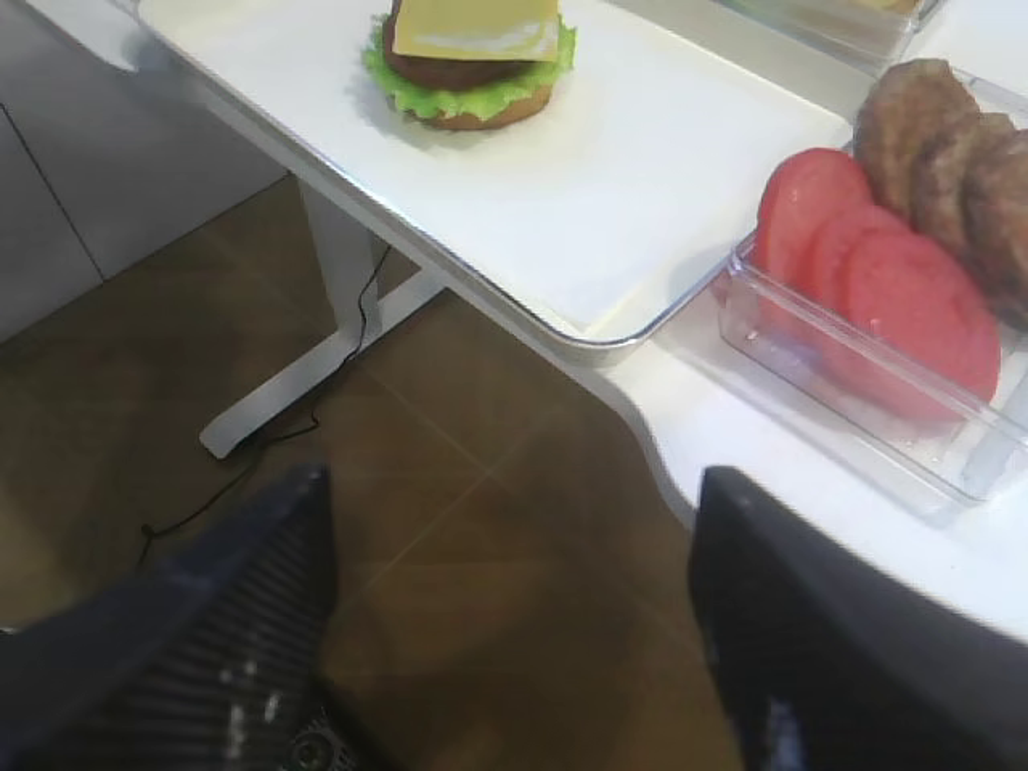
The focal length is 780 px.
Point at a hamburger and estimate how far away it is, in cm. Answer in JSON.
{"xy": [458, 95], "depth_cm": 40.7}
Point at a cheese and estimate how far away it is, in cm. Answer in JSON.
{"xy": [473, 31], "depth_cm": 39.7}
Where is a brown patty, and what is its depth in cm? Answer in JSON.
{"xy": [919, 95], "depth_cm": 35.7}
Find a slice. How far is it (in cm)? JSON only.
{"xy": [908, 296], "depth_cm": 32.0}
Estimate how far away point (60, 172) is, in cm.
122.7
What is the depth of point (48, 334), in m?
1.34
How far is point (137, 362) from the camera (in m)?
1.31
